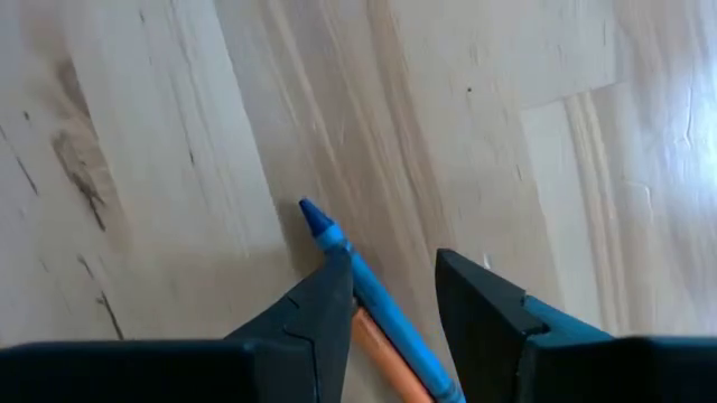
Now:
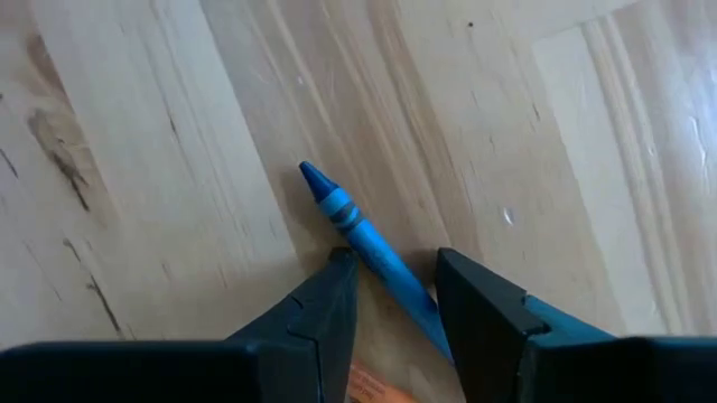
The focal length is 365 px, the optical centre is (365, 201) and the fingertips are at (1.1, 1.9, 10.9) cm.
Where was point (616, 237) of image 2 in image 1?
[577, 285]
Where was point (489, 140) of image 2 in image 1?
[476, 192]
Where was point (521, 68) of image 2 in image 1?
[510, 132]
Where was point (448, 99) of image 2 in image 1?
[445, 153]
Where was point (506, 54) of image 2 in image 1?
[498, 118]
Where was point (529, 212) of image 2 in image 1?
[505, 258]
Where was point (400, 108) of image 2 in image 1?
[401, 156]
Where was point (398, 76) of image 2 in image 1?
[401, 128]
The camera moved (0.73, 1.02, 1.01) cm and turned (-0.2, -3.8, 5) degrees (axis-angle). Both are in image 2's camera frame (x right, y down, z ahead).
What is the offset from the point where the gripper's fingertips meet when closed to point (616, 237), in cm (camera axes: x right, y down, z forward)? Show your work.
Match in image 1: (577, 285)
Lens distortion: small
Corrected for the turn = (577, 285) rotated by (0.2, 3.8, -5) degrees = (617, 267)
Parallax in y = 267 - 237 = 30 px
Pixels from centre = 267 - 201 = 66 px
Depth = (focal length * move down - pixels from centre * move ahead) / parallax = (365 * 1.02 - 66 * 1.01) / 30 = (372.3 - 66.66) / 30 = 305.64 / 30 = 10.2 cm
Right of the camera = (x - centre x) * depth / focal length = (616 - 365) * 10.2 / 365 = 7.0 cm
Down from the camera = (y - centre y) * depth / focal length = (237 - 201) * 10.2 / 365 = 1.0 cm
From the fingertips = (right, down, depth) - fingertips = (7.0, 1.0, 10.2) - (1.1, 1.9, 10.9) = (5.9, -0.9, -0.7) cm
Would closing now pinch that exact spot? no
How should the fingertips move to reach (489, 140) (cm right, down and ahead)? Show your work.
Match in image 1: (476, 192)
Lens distortion: small
Corrected for the turn = (476, 192) rotated by (0.2, 3.8, -5) degrees = (502, 180)
Parallax in y = 180 - 140 = 40 px
Pixels from centre = 180 - 201 = -21 px
Depth = (focal length * move down - pixels from centre * move ahead) / parallax = (365 * 1.02 - (-21) * 1.01) / 40 = (372.3 - (-21.21)) / 40 = 393.51 / 40 = 9.8 cm
Right of the camera = (x - centre x) * depth / focal length = (489 - 365) * 9.8 / 365 = 3.3 cm
Down from the camera = (y - centre y) * depth / focal length = (140 - 201) * 9.8 / 365 = -1.6 cm
From the fingertips = (right, down, depth) - fingertips = (3.3, -1.6, 9.8) - (1.1, 1.9, 10.9) = (2.2, -3.5, -1.1) cm
Would closing now pinch that exact spot? no
